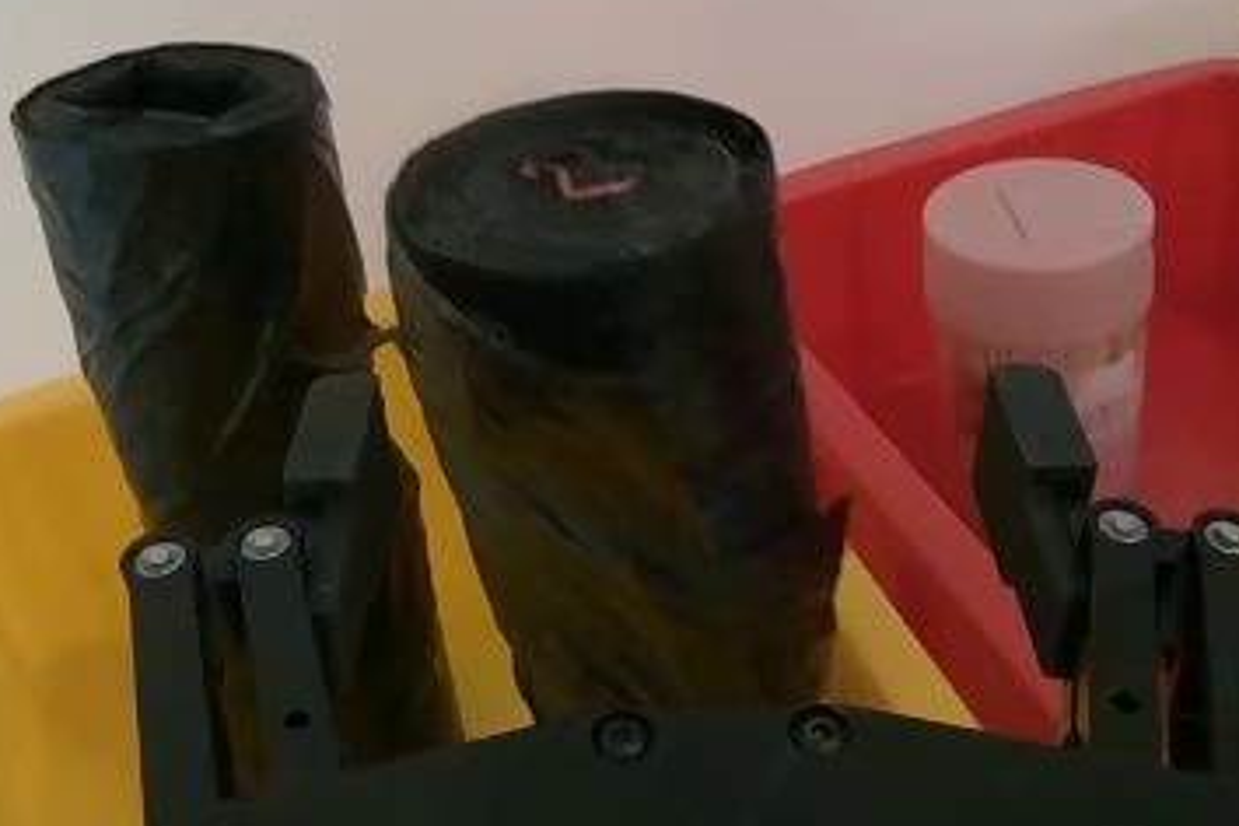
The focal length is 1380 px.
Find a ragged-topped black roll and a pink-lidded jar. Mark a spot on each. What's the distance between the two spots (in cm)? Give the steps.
Ragged-topped black roll: at (589, 285), depth ≈ 15.7 cm
Pink-lidded jar: at (1041, 243), depth ≈ 31.9 cm
Offset in the image plane ≈ 9.9 cm
Depth offset = 31.9 − 15.7 = 16.2 cm
Straight-line distance = √(offset in the image plane² + depth offset²) = √(9.9² + 16.2²) = 19.0 cm
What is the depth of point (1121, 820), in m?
0.112
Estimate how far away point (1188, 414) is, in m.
0.399
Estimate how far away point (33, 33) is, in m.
0.363
